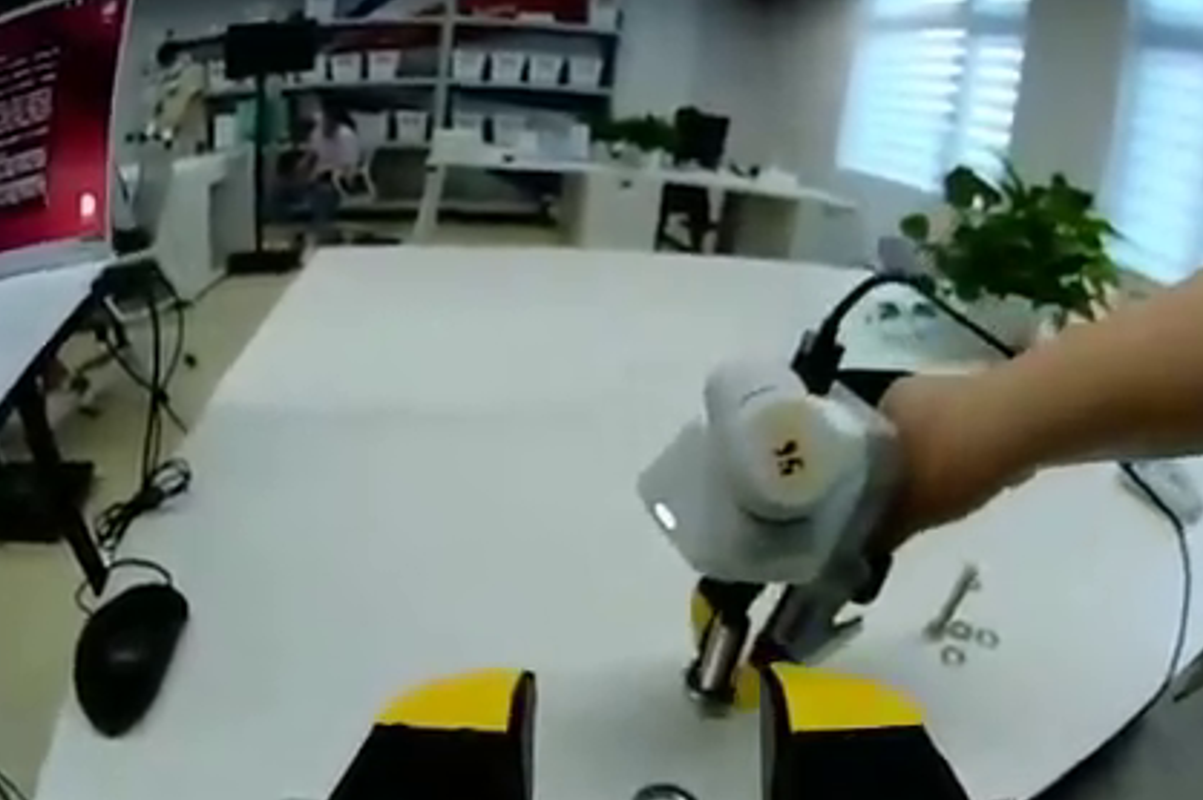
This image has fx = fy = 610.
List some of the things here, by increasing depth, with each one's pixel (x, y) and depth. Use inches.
green potted plant: [1020, 254], 34.6 in
computer monitor: [292, 44], 114.6 in
green potted plant: [640, 139], 133.9 in
computer monitor: [700, 136], 148.2 in

